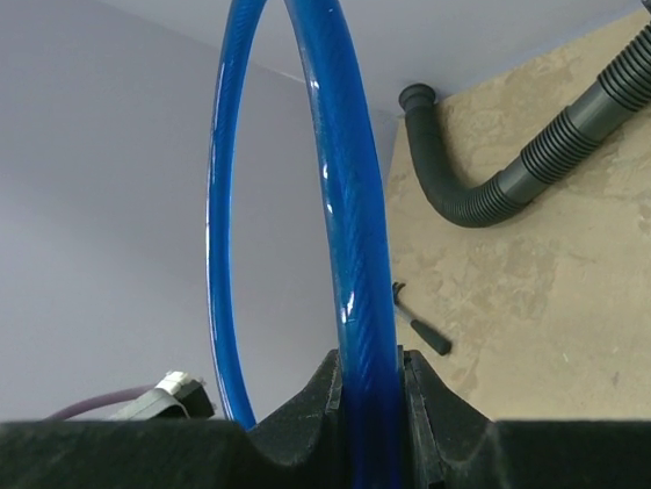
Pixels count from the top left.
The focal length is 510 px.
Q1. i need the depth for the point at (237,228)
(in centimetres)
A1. approx. 78.5 cm

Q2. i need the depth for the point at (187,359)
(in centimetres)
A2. approx. 75.3 cm

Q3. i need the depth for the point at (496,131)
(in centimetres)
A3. approx. 59.2 cm

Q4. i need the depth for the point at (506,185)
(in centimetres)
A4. approx. 48.8 cm

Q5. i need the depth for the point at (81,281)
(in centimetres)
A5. approx. 71.4 cm

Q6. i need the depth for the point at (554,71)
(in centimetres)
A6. approx. 51.8 cm

